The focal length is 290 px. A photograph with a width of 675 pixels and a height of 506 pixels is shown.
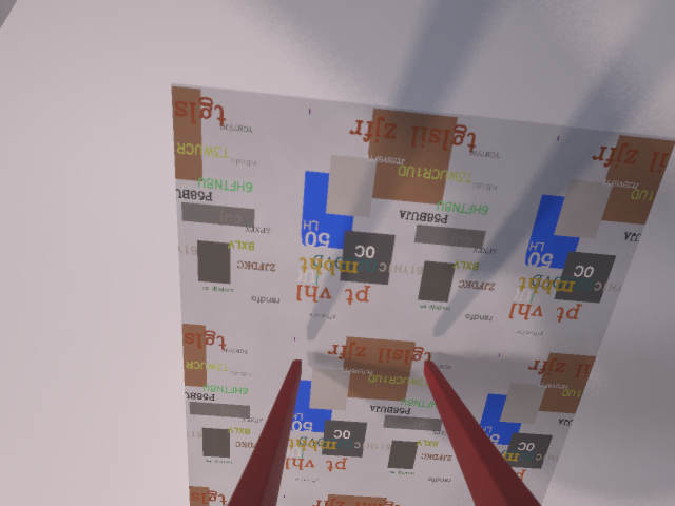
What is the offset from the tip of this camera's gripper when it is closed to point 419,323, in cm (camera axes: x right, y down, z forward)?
(2.8, -1.9, 0.6)

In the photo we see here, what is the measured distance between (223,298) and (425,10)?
14.7cm

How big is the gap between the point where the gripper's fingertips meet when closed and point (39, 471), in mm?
195

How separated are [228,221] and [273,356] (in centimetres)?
7.1

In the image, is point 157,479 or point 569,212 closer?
point 569,212

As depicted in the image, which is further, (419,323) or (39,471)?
(39,471)

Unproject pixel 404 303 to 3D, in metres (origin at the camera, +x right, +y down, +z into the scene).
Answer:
(0.032, 0.024, 0.139)

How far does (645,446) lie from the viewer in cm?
16.4

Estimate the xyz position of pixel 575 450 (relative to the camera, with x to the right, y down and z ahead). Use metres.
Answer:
(0.135, 0.113, 0.164)

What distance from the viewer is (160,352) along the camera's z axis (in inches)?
5.70

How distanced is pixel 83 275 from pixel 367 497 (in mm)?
194

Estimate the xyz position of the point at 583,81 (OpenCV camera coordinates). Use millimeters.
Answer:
(99, -69, 116)

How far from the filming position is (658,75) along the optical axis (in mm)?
116

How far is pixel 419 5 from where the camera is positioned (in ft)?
0.36

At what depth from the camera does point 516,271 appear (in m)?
0.14

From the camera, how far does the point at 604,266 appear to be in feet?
0.45

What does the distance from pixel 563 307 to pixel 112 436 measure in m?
0.25

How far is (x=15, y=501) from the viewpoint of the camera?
16.9 centimetres

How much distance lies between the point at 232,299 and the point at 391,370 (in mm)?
88

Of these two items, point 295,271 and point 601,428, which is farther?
point 601,428

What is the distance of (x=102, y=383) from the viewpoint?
14.9cm

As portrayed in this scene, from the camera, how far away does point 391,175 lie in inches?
4.89

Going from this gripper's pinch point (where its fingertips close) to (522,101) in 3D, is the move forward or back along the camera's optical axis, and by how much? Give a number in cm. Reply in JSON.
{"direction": "back", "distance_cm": 1.9}

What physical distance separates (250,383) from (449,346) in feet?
0.34

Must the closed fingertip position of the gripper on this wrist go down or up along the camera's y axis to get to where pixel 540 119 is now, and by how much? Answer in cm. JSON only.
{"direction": "up", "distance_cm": 10.9}
